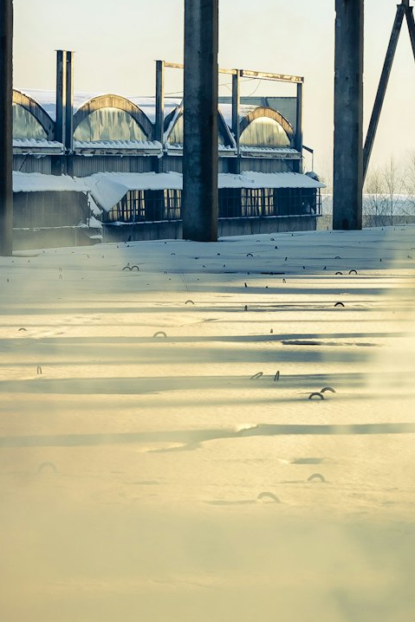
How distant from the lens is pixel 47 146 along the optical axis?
1180 inches

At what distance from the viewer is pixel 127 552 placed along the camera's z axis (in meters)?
3.27

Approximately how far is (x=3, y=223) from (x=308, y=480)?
9242 millimetres

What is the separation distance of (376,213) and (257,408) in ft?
243

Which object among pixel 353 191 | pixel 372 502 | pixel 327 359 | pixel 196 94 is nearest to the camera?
pixel 372 502

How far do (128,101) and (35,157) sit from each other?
14.6 ft

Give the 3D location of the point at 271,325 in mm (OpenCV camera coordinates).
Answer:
(390, 86, 8110)

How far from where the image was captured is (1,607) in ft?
9.52

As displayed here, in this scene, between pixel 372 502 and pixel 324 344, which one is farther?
pixel 324 344

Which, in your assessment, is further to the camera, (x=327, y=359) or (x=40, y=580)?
(x=327, y=359)

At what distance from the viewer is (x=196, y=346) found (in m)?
7.08

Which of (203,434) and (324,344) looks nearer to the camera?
(203,434)

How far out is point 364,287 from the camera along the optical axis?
10816 millimetres

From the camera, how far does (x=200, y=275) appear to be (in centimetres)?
1177

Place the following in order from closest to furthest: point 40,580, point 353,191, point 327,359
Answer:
point 40,580, point 327,359, point 353,191

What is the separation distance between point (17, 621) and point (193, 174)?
1337 centimetres

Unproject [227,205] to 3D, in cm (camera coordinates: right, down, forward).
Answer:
(51, -271, 3420)

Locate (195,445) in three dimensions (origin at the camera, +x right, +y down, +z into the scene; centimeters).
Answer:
(-4, 45, 448)

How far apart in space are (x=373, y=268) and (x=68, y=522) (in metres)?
9.48

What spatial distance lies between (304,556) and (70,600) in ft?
1.95

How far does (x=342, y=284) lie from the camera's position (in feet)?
36.3

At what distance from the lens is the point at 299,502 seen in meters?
3.73

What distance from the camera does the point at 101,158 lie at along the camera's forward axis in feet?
103
